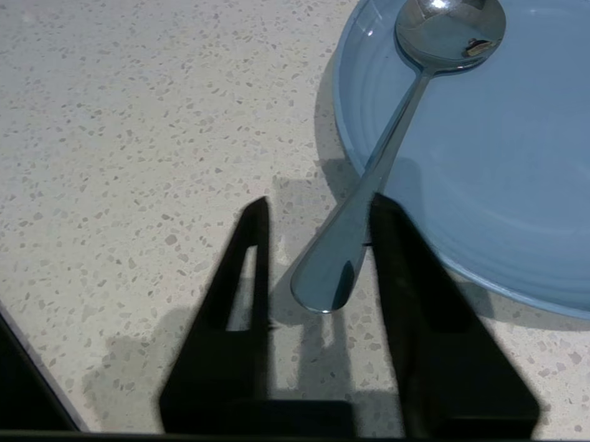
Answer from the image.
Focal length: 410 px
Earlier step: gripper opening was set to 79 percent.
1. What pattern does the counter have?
It is pale with many small grey and tan speckles.
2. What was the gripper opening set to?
79 percent
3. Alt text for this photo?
A gripper's black jaws are on either side of the handle of a metal spoon resting on a blue plate.
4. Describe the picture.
Seen from a gripper's camera, a shiny spoon lies with its bowl on a light blue plate and its handle extending over the rim above a speckled pale surface, between two dark jaws.
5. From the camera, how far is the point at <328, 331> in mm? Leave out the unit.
170
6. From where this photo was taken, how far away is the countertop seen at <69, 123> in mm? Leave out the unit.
219
